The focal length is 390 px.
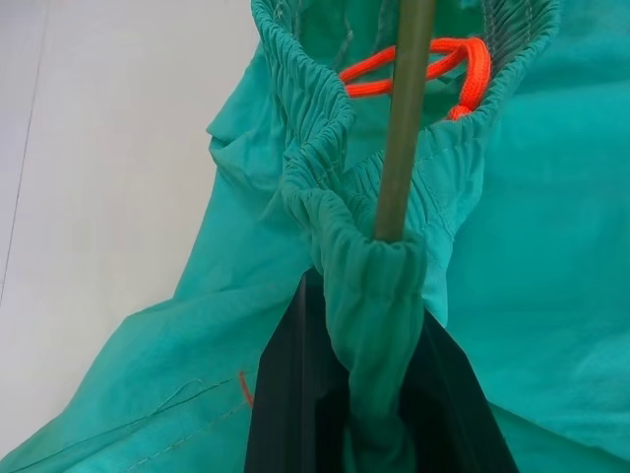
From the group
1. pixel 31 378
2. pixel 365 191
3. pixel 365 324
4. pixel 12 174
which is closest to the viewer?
pixel 365 324

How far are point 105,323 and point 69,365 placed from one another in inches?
0.96

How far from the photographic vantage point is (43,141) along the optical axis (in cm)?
28.7

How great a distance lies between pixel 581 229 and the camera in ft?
0.422

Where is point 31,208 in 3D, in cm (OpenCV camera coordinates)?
(-18.9, -2.0, 25.5)

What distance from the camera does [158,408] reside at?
120 millimetres

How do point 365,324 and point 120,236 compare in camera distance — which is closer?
point 365,324

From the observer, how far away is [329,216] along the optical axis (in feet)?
0.218

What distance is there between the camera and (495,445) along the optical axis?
0.182ft

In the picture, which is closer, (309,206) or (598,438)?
(309,206)

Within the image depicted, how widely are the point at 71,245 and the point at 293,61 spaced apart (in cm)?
19.2

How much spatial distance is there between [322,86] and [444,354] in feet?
0.229

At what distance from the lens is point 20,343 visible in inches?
8.04

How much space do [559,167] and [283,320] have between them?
12.1cm

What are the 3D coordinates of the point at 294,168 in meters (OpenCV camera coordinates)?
(-0.004, -0.014, 0.081)

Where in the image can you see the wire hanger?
(406, 107)

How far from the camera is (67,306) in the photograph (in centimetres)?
20.6

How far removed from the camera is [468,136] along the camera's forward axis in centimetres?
9.6
